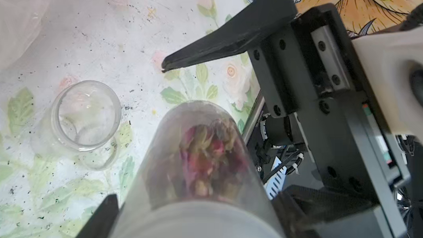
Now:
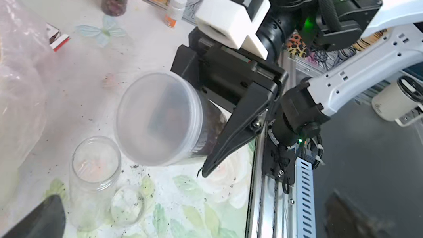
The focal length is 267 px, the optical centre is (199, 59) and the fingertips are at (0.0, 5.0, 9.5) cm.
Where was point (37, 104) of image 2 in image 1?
[35, 19]
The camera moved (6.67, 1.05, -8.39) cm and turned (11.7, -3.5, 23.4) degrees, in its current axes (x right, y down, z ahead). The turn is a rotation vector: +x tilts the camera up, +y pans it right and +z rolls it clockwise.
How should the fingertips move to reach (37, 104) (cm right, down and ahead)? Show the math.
In image 1: (35, 19)
Lens distortion: small, but non-square pixels can throw off triangulation
Estimated depth ≈ 25.7 cm
Right of the camera ≈ -15.5 cm
Down from the camera ≈ 4.1 cm
Offset = (right, down, depth) - fingertips = (-15.5, 4.1, 25.7) - (0.0, 5.0, 9.5) = (-15.5, -0.9, 16.2) cm
Would the fingertips close on that exact spot? no
